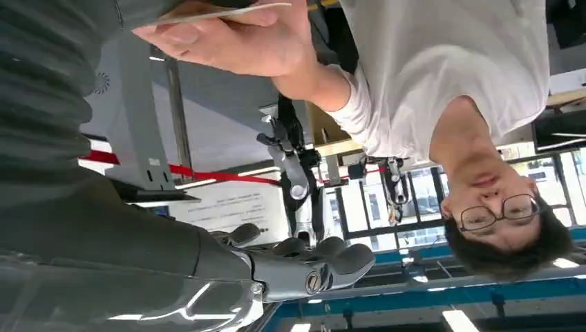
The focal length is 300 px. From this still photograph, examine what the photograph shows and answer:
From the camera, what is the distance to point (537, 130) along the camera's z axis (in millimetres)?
2530

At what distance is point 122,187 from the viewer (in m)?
1.15

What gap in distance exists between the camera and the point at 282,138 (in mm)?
1802

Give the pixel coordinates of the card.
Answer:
[229,11]

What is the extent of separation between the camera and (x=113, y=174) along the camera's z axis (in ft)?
3.86

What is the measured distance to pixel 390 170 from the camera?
3.99 meters

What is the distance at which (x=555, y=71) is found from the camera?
2174mm
